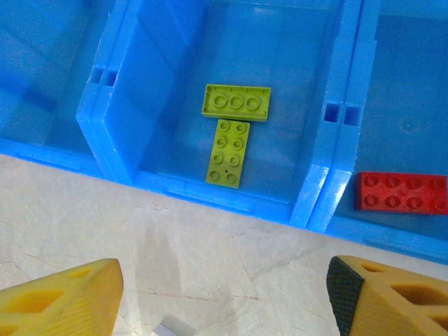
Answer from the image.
Measure the lime green lego at (229, 101) to the blue tray at (399, 94), straight line. [millimetres]
roughly 160 mm
what is distance of the blue tray at (399, 94) to the camera
[millimetres]
roughly 255 mm
